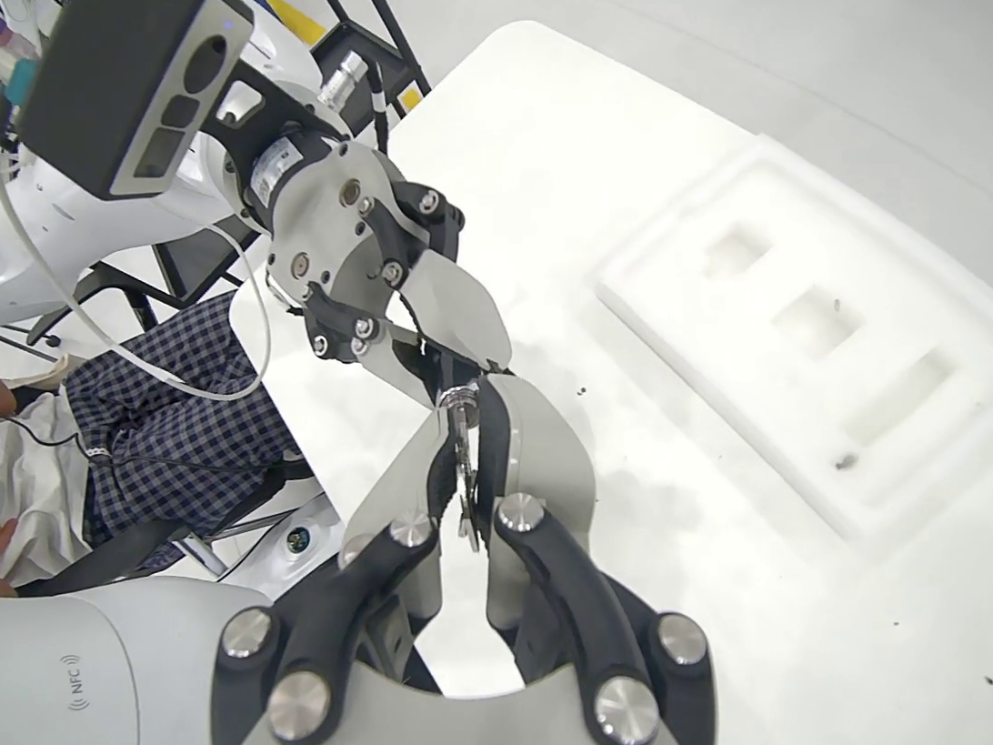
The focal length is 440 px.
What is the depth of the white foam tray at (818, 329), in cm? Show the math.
Actual size ≈ 22.2 cm
Edges: (732, 424), (917, 235)
Apparent size = sqrt((917 - 732)^2 + (424 - 235)^2) = 264 px
Distance = focal length * actual size / apparent size = 440 * 22.2 / 264 = 37.0 cm
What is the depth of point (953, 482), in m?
0.310
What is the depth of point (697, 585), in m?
0.360
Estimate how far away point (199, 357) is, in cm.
73.8
